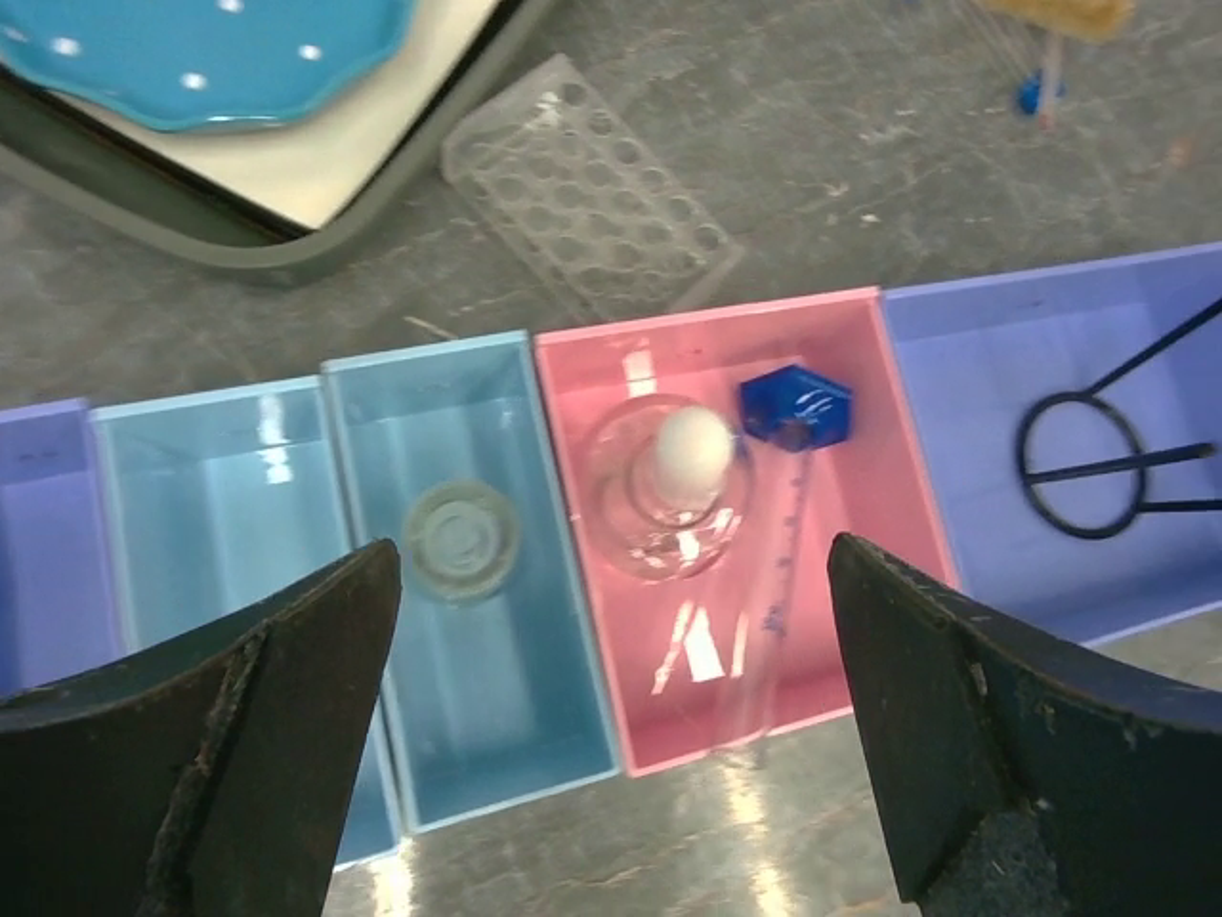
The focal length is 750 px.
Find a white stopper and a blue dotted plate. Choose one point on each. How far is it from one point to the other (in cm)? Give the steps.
White stopper: pixel (694, 449), depth ~ 25.1 cm
Blue dotted plate: pixel (176, 65), depth ~ 30.6 cm
Gap across the image ~ 26.2 cm
Depth gap = 30.6 - 25.1 = 5.5 cm
Total distance = sqrt(gap across the image**2 + depth gap**2) = sqrt(26.2**2 + 5.5**2) = 26.8 cm
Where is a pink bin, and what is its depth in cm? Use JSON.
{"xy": [867, 482], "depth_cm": 35.1}
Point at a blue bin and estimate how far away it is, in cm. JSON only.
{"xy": [493, 698], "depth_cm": 32.7}
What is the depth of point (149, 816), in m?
0.07
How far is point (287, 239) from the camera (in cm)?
32.7
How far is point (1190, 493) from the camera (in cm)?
41.9
